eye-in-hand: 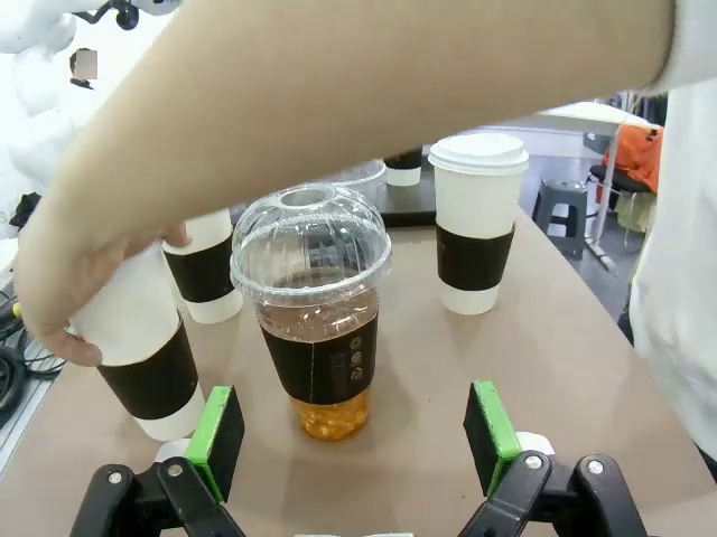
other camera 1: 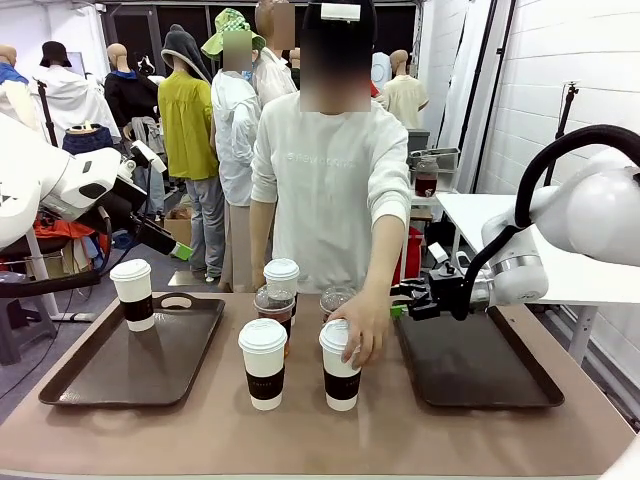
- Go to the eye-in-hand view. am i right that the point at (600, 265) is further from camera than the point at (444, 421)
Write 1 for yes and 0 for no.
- 1
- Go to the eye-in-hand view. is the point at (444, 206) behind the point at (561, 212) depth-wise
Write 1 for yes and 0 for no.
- 0
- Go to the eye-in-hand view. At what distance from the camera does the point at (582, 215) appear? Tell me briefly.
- That's 207.3cm.
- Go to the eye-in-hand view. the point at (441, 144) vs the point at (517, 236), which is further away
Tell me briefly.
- I'd go with the point at (517, 236).
